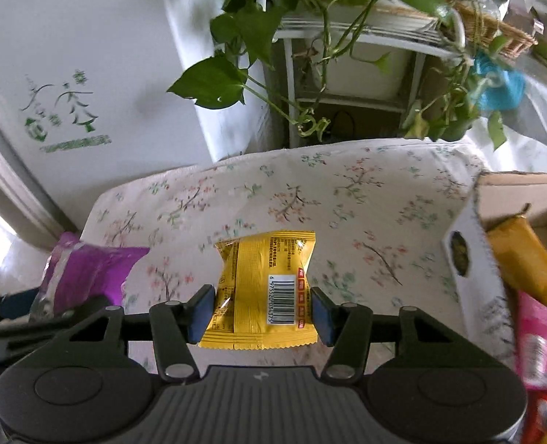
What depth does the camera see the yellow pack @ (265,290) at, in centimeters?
The yellow pack @ (265,290) sits about 13.4 cm away.
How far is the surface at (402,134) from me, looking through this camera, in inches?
Around 13.7 in.
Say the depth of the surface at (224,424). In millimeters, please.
Maybe 39 mm.
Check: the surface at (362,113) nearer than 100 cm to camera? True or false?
True.
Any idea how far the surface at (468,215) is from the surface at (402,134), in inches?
Looks like 8.2 in.
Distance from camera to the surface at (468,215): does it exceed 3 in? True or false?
True.
